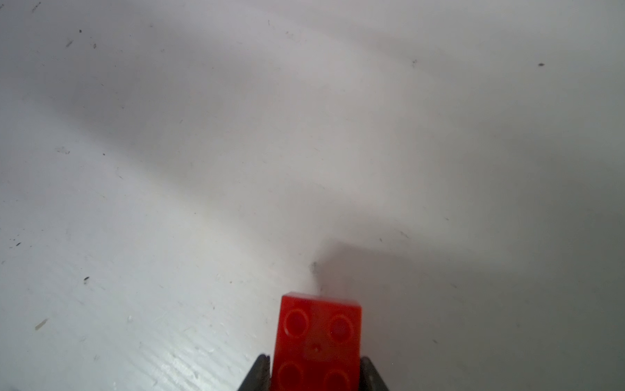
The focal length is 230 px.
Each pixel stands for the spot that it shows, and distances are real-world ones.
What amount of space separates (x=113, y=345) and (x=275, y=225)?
0.109 metres

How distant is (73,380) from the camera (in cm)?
13.1

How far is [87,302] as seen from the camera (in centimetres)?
14.0

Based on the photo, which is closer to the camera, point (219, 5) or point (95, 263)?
point (95, 263)

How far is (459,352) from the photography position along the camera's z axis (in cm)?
11.5

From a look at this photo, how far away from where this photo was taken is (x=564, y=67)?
0.144 meters

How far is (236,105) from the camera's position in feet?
0.530

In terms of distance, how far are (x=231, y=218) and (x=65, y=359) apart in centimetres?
11.7

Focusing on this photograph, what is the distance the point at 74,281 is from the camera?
144mm

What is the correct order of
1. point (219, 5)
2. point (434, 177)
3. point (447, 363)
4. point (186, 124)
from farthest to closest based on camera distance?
1. point (219, 5)
2. point (186, 124)
3. point (434, 177)
4. point (447, 363)

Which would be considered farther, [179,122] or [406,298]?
[179,122]

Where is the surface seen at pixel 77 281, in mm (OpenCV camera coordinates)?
(-143, 49, 144)

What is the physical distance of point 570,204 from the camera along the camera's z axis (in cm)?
12.5

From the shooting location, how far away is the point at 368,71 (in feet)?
0.517

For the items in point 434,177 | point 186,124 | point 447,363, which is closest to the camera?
point 447,363

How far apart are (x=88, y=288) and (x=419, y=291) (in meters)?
0.192

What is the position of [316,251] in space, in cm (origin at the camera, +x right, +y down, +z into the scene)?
(0.2, 3.0, 13.3)

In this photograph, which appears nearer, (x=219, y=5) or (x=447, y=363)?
(x=447, y=363)

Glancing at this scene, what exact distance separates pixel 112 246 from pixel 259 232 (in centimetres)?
9.4

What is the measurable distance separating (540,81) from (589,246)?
0.094m

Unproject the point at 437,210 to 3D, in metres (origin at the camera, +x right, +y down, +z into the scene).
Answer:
(0.070, 0.008, 0.131)

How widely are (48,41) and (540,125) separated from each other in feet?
1.244

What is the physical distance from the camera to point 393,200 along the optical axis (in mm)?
135
